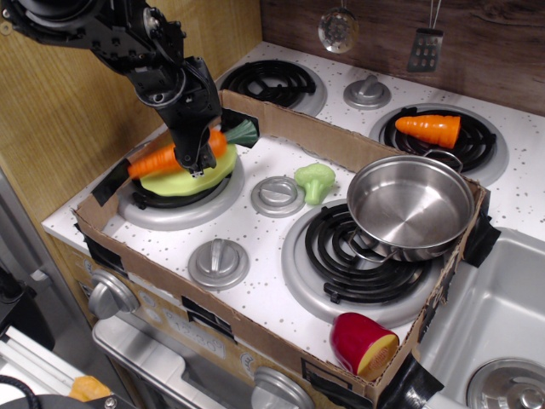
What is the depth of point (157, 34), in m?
0.32
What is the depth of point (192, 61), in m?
0.39
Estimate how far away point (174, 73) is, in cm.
37.9
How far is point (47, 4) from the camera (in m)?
0.24
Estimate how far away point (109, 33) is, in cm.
28.4
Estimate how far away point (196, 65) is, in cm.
38.8
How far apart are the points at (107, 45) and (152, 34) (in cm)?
2.9
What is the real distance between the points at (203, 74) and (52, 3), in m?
0.15
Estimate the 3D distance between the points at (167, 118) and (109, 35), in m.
0.13
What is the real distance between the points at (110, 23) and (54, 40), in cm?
3.4
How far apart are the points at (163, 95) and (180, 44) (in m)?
0.04
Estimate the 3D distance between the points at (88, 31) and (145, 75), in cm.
8.0
